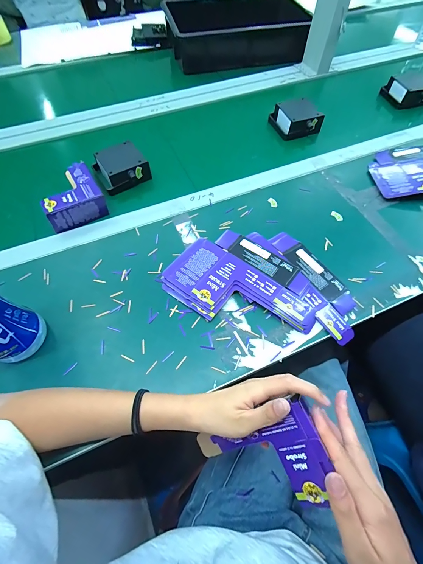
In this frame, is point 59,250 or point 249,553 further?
point 59,250

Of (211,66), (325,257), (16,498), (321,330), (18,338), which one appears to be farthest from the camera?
(211,66)

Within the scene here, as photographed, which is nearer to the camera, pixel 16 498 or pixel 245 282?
pixel 16 498

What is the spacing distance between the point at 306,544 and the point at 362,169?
2.075 ft

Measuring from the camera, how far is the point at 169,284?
0.410 metres

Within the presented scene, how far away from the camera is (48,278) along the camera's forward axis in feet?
1.362

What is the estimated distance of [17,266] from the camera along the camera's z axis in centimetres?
43.2

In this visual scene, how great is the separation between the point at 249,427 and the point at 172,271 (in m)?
0.242

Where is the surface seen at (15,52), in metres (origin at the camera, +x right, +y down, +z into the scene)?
(-0.684, -0.802, 0.949)

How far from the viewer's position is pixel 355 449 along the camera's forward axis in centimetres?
25.3

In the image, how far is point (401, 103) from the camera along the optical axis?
66.8 centimetres

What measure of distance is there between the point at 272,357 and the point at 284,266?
13.9 centimetres

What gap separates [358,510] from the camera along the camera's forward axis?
0.218 metres

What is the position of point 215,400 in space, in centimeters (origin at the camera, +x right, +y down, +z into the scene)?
(0.4, 12.3, 28.0)

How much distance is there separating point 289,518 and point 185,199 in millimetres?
528

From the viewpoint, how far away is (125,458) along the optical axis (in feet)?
2.312

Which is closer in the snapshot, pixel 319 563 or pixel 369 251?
pixel 319 563

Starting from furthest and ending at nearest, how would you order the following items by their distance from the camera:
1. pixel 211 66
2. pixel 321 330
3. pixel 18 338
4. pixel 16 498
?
pixel 211 66 > pixel 321 330 > pixel 18 338 > pixel 16 498

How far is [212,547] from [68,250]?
0.469m

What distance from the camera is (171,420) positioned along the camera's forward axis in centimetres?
27.7

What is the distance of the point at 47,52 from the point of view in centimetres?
89.3

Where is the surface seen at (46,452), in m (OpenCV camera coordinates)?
(-0.179, 0.185, 0.291)

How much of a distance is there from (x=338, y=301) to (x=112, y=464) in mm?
669
